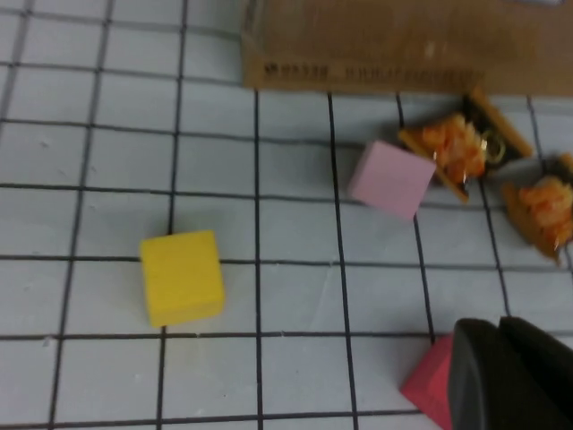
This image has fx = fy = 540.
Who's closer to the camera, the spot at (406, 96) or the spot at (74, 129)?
The spot at (74, 129).
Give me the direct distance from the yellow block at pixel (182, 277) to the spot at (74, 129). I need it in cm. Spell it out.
Thirteen centimetres.
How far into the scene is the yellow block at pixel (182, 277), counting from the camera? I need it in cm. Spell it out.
Twenty-six centimetres.
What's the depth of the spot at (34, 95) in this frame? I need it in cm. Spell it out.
Thirty-three centimetres.
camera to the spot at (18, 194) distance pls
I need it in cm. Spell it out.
Thirty centimetres.
